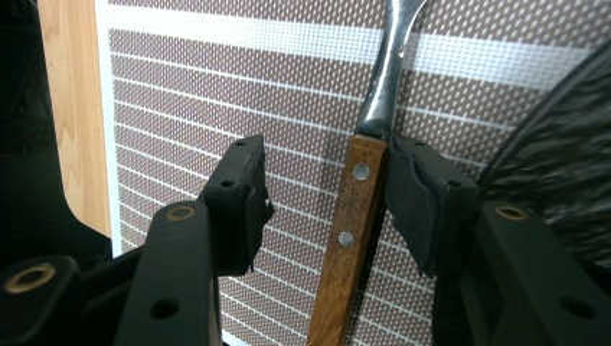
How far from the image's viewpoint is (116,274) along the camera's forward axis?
2.62 inches

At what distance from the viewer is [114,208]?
8.18 inches

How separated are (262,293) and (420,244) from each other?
0.344 ft

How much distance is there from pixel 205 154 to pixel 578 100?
0.462 ft

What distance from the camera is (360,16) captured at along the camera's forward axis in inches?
4.18

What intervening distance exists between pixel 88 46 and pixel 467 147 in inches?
9.41

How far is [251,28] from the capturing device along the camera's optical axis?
12.6 cm

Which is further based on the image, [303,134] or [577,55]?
[303,134]

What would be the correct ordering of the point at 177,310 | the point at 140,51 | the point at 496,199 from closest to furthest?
1. the point at 177,310
2. the point at 496,199
3. the point at 140,51

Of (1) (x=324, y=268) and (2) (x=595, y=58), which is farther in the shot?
(1) (x=324, y=268)

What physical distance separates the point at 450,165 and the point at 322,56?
6.3 cm

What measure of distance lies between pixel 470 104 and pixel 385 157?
3.1 centimetres

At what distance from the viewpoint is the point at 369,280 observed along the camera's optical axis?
12.9 cm

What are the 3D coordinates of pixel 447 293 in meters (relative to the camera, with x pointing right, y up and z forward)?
(0.038, -0.032, 0.083)

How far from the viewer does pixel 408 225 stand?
0.088 meters

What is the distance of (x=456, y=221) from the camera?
0.242ft

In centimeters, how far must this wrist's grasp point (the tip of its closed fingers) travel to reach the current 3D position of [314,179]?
2.0

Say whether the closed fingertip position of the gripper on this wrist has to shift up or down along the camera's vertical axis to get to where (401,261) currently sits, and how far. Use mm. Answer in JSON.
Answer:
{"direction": "down", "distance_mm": 32}

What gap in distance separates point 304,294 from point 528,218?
0.105m

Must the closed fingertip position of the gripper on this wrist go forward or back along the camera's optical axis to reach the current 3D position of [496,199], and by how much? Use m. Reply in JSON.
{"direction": "back", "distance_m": 0.036}

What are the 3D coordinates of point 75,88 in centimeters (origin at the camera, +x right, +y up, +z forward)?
(-17.0, 6.3, 22.9)

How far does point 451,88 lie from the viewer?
0.325 ft

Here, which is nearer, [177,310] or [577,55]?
[177,310]

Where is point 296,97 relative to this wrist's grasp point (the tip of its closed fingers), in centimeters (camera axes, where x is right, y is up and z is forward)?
(-1.4, 3.2, 1.3)

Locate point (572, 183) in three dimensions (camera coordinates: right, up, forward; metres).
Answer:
(0.066, -0.003, 0.076)

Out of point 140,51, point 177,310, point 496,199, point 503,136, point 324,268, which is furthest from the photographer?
point 140,51

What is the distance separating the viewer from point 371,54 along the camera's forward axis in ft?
0.353
